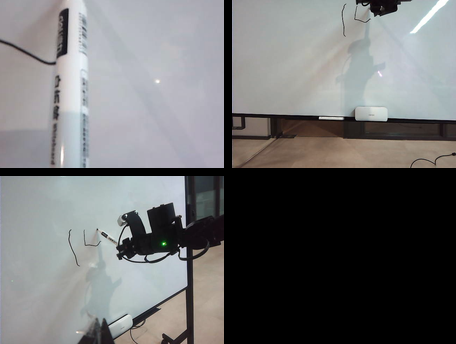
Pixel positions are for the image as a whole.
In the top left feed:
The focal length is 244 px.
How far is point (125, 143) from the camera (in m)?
0.209
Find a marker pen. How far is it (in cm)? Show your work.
Location: (71, 94)
Edges: (54, 97), (87, 96)
Span in pixels = √((87 - 54)² + (97 - 96)²) = 33 px
Actual span ≈ 1.4 cm
Distance = focal length × actual span / span in pixels = 244 × 1.4 / 33 = 10.4 cm
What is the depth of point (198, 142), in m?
0.195
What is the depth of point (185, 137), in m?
0.194
